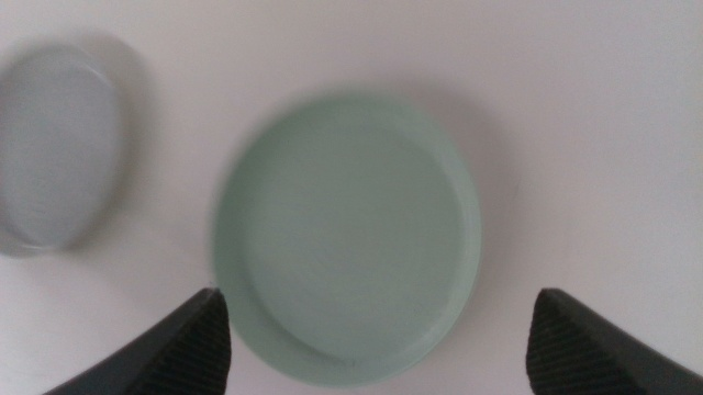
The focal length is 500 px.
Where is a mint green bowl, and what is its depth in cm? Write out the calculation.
Position in the image: (350, 237)
Edges: (213, 239), (480, 239)
Span in the image = 480 − 213 = 267 px
Actual span ≈ 19.2 cm
Depth = focal length × actual span ÷ span in the image = 500 × 19.2 ÷ 267 = 36.0 cm
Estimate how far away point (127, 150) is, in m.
0.45
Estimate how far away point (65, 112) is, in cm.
48.0
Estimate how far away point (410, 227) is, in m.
0.34
